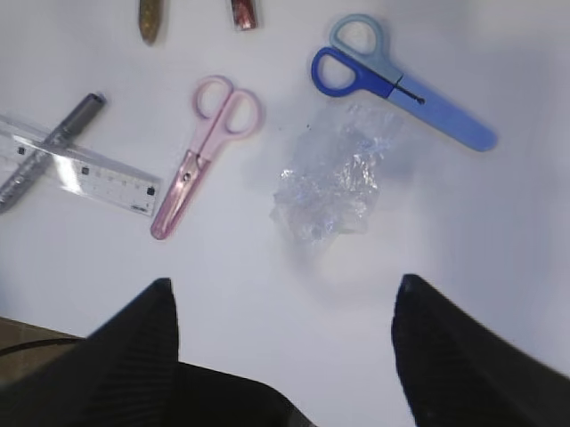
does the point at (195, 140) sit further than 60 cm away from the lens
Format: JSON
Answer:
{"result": false}
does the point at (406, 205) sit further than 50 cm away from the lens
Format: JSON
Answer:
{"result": false}
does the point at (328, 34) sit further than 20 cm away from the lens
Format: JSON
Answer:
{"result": true}
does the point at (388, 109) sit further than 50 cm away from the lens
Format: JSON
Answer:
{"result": false}
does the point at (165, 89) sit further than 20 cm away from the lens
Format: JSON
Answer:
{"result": true}
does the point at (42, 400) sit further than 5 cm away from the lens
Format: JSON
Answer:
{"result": true}
